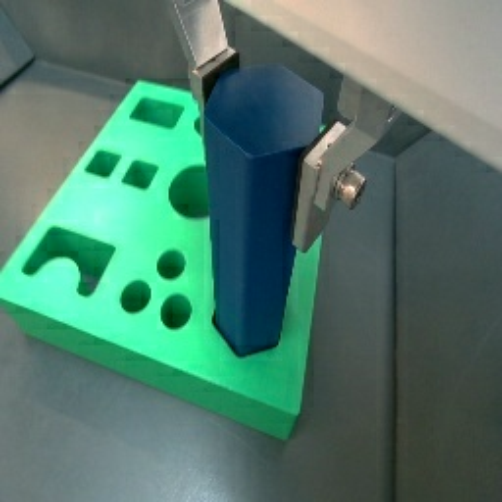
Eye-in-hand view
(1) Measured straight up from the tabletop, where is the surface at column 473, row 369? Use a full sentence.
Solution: The surface at column 473, row 369 is 5.0 cm above the tabletop.
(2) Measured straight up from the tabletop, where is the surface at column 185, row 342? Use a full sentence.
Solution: The surface at column 185, row 342 is 4.9 cm above the tabletop.
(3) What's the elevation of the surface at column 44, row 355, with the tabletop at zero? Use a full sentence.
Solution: Relative to the tabletop, the height of the surface at column 44, row 355 is 0.0 cm.
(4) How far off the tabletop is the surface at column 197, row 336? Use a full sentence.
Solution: Relative to the tabletop, the height of the surface at column 197, row 336 is 4.9 cm.
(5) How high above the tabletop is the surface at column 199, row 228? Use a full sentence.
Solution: Relative to the tabletop, the height of the surface at column 199, row 228 is 4.9 cm.
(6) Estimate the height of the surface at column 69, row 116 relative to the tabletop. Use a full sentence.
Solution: Measured up from the tabletop, the surface at column 69, row 116 is at 0.0 cm.
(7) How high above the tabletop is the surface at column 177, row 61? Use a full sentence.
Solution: Measured up from the tabletop, the surface at column 177, row 61 is at 3.7 cm.
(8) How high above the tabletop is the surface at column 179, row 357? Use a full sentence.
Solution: Relative to the tabletop, the height of the surface at column 179, row 357 is 4.9 cm.
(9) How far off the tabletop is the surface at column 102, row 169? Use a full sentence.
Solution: Relative to the tabletop, the height of the surface at column 102, row 169 is 3.4 cm.
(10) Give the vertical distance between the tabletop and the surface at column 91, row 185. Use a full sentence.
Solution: The surface at column 91, row 185 is 5.0 cm above the tabletop.
